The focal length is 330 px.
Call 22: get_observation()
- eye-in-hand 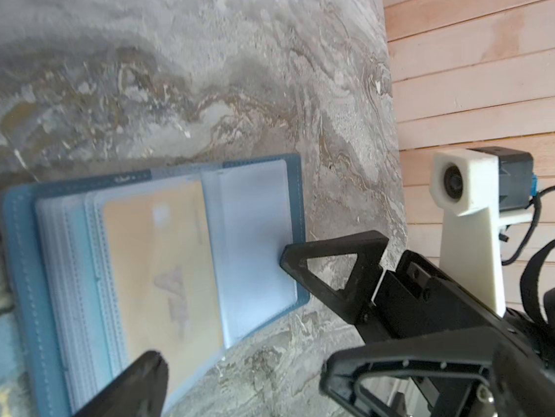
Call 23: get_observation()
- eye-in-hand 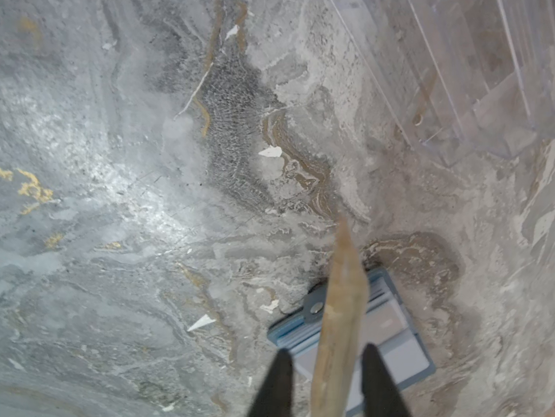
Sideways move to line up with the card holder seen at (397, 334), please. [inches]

right by 2.5 inches

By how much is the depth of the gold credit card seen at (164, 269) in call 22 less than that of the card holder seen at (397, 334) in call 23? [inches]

5.2 inches

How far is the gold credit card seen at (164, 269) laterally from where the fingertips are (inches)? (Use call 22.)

left by 2.9 inches

